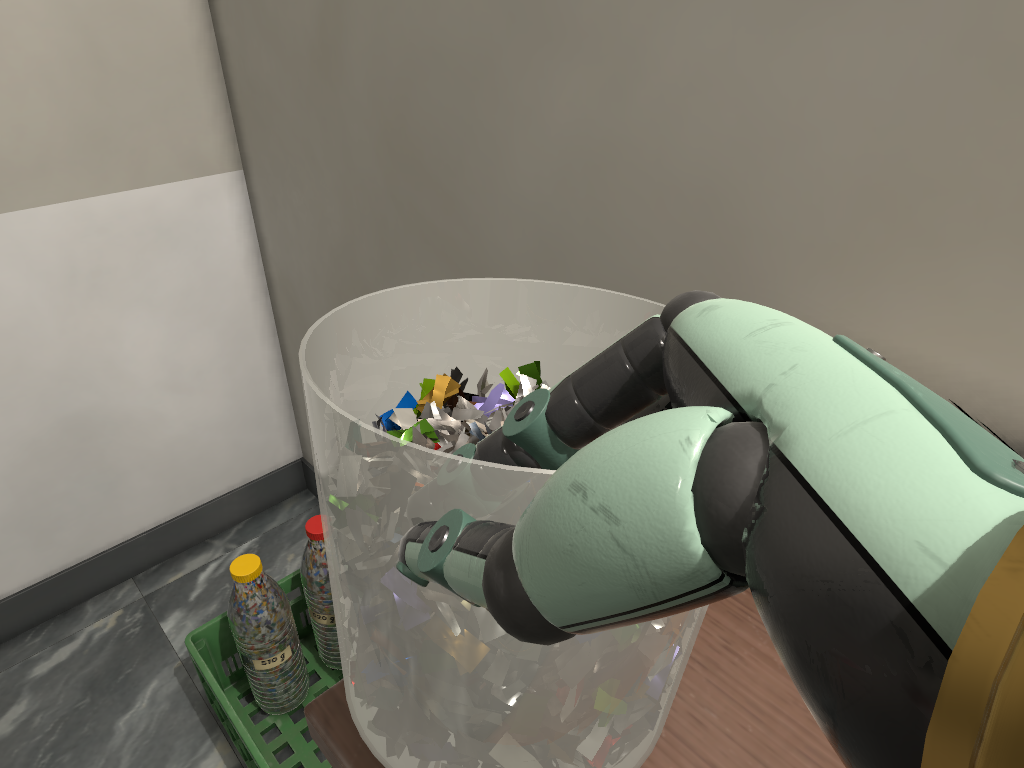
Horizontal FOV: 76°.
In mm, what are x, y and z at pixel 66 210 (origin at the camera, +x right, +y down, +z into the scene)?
(-691, -269, 1018)

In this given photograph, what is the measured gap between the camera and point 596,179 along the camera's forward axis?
606mm

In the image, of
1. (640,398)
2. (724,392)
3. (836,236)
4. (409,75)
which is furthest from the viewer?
(409,75)

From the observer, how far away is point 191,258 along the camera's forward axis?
46.39 inches

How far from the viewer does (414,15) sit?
0.703 metres

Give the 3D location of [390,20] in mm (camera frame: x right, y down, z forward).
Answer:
(-136, -407, 734)

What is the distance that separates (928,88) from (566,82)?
0.295m

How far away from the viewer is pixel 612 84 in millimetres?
556

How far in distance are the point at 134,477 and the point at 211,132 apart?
0.664m

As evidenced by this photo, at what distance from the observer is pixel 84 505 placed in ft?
4.011

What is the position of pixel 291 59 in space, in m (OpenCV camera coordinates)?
(-0.309, -0.454, 0.919)

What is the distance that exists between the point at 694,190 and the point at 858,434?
51.0 cm

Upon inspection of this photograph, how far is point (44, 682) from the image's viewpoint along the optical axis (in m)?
1.146

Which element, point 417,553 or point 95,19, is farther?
point 95,19

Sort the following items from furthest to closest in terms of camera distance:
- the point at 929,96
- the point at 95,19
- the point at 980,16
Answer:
the point at 95,19, the point at 929,96, the point at 980,16

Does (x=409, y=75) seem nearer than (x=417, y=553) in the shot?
No

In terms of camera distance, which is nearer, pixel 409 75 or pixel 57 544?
pixel 409 75

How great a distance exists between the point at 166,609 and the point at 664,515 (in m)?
1.447

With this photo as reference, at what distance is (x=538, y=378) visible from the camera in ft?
0.863

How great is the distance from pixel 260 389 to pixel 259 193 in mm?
421

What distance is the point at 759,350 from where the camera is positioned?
0.290 ft

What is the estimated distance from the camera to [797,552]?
0.063m

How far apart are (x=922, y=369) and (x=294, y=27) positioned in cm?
85.8
